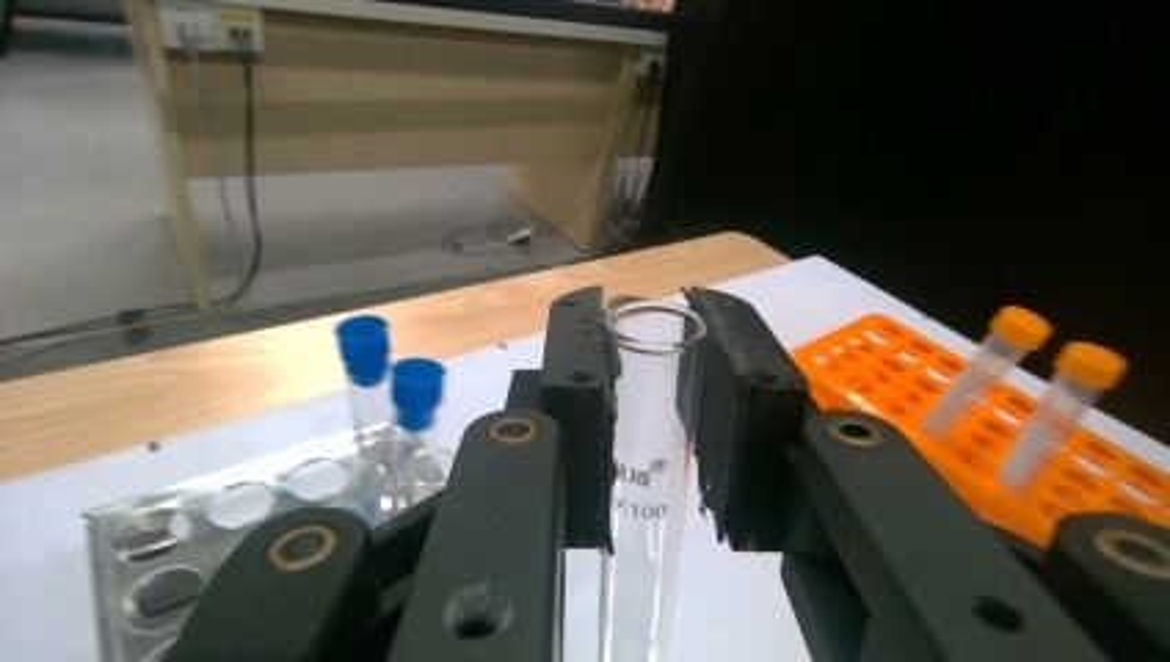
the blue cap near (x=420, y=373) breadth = 1.4cm
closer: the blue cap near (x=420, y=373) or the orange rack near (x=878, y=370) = the blue cap
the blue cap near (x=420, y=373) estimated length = 2.1cm
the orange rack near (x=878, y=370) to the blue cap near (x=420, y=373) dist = 30.9cm
